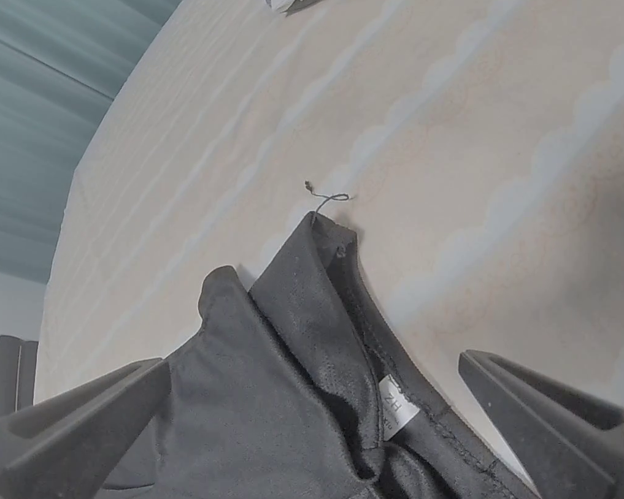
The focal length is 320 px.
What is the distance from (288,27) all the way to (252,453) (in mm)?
340

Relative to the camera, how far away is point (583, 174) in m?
0.098

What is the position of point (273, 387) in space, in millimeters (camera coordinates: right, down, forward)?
(-18, 67, 149)

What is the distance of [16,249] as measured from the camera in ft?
5.353

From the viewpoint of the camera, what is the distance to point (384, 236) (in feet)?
0.499

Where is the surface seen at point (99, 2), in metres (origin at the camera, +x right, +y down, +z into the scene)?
(-0.875, -0.974, 0.892)

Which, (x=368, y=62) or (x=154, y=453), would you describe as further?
(x=154, y=453)

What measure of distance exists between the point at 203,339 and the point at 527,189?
0.201 metres

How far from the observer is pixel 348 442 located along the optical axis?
0.390 ft

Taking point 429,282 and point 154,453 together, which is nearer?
point 429,282

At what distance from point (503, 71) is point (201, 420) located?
0.839 feet

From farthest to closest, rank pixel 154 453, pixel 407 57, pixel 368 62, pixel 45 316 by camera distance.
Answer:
pixel 45 316, pixel 154 453, pixel 368 62, pixel 407 57

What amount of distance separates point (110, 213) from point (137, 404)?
527 mm

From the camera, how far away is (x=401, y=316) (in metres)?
0.138

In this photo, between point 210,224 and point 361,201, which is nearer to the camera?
point 361,201

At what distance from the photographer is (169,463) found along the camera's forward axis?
0.633ft

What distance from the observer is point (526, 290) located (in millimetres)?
107

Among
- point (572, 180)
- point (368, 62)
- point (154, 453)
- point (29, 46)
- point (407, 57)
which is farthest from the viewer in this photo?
point (29, 46)

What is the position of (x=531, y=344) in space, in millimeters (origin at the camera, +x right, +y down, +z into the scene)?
(79, 36, 102)

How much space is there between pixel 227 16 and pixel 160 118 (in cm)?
19.9

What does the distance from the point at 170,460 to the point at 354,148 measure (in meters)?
0.241

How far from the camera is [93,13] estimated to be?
91.9 cm

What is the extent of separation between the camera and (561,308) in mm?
97
